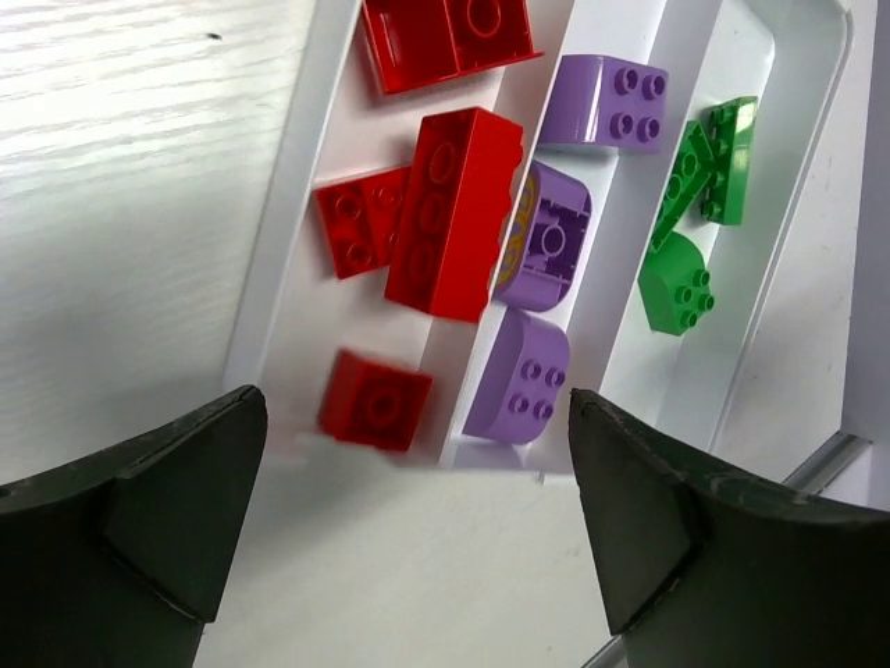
Operator: Looking at the picture, what's the actual width of the small blurred red brick at pixel (377, 401)? I need it in cm. Just the number.
Robot: 3.9
Operator: what depth is the small blurred red brick at pixel (377, 401) at
I need it in cm. Just the number.
Robot: 20.6
